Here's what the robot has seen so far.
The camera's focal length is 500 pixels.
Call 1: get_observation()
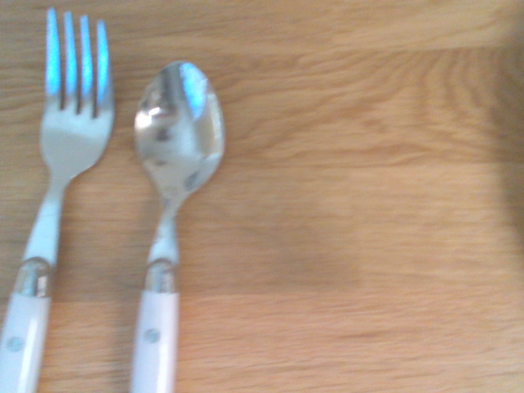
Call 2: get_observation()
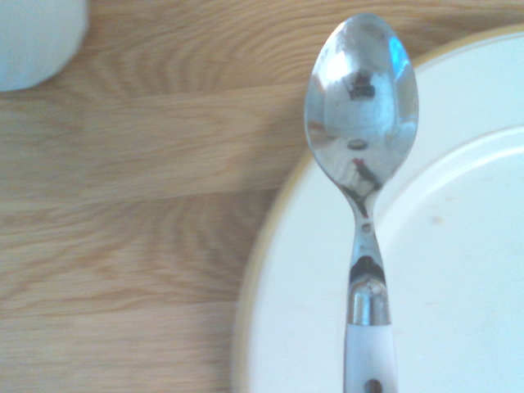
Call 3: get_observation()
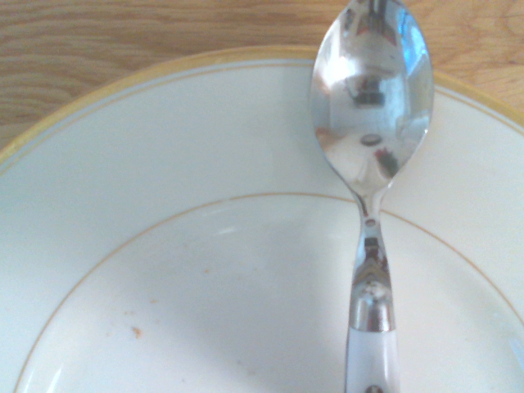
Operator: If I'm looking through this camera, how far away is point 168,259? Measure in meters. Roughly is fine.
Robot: 0.17
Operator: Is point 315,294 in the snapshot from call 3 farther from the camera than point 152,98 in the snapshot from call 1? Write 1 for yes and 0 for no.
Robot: 0
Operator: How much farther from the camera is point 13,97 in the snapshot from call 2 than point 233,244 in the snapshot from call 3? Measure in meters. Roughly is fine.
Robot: 0.08
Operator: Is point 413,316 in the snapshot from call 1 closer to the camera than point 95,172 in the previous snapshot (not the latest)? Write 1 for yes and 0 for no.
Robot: 1
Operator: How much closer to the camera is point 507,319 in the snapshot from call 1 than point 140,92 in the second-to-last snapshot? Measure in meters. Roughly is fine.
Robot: 0.04
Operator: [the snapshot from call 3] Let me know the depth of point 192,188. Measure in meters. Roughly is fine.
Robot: 0.16
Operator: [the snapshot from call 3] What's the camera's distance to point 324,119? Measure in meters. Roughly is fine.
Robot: 0.15
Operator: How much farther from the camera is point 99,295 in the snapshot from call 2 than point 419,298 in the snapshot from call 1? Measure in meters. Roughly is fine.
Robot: 0.03
